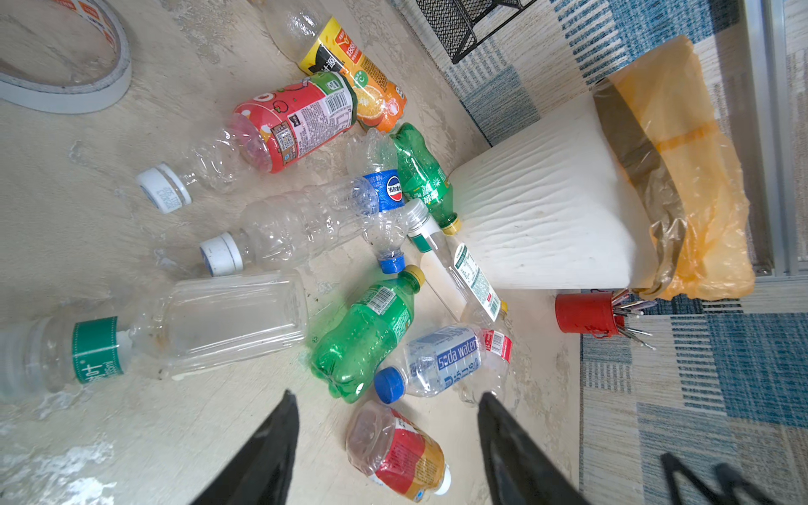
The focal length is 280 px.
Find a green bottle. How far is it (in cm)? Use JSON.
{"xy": [362, 341], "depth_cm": 26.8}
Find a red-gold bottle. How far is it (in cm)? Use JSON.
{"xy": [397, 451], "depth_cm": 26.3}
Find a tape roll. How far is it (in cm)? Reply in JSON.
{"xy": [65, 92], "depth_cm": 18.8}
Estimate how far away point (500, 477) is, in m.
0.080
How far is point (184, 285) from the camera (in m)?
0.193
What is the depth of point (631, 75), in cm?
28.6
